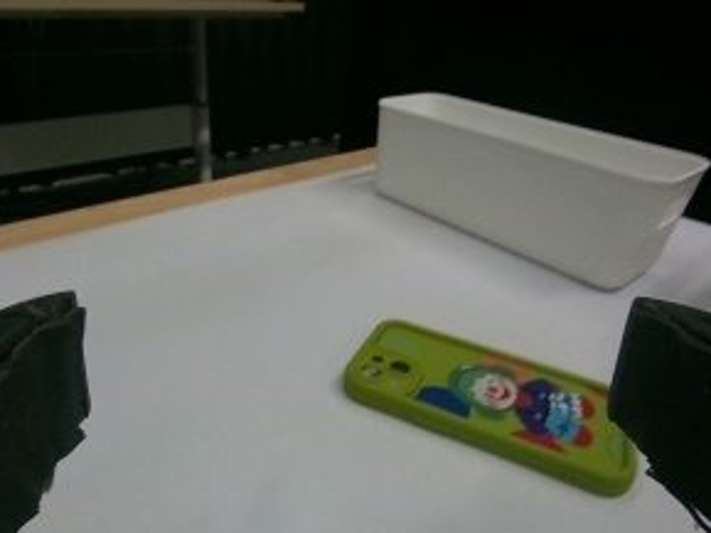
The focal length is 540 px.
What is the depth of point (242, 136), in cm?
254.0
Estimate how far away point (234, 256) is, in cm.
43.6
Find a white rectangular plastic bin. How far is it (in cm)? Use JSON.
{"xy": [567, 190], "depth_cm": 40.5}
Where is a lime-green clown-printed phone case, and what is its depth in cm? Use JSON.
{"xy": [483, 396], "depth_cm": 29.2}
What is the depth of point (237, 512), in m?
0.237
